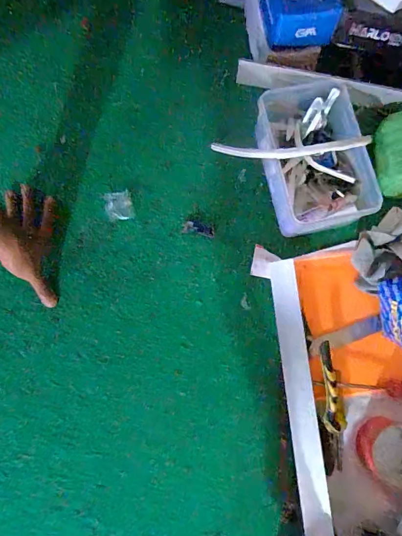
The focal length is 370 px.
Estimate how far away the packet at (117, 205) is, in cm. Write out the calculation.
Edges: (116, 191), (121, 220)
Physical size parallel to the image plane: about 5.1 cm
Apparent size = sqrt((121 - 116)^2 + (220 - 191)^2) = 29 px
Distance = focal length * physical size / apparent size = 370 * 5.1 / 29 = 65.1 cm
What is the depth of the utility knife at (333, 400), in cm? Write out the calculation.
Edges: (325, 342), (338, 470)
Physical size parallel to the image plane: about 19.3 cm
Apparent size = sqrt((338 - 325)^2 + (470 - 342)^2) = 129 px
Distance = focal length * physical size / apparent size = 370 * 19.3 / 129 = 55.4 cm
